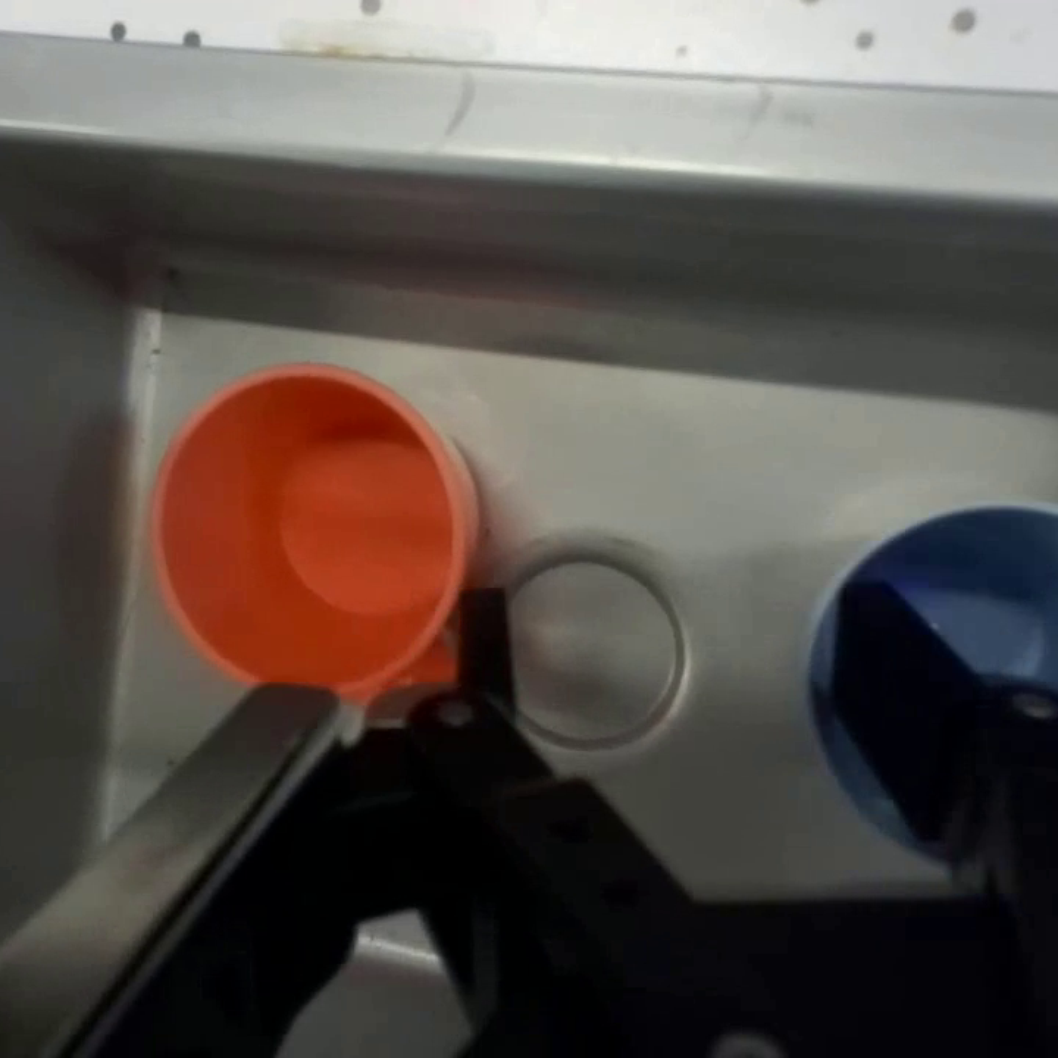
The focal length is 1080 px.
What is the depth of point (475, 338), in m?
0.224
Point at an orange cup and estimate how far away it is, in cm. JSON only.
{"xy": [312, 494], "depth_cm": 22.9}
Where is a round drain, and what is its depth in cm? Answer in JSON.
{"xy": [594, 619], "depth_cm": 22.4}
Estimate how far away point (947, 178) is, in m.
0.137
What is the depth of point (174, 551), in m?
0.199
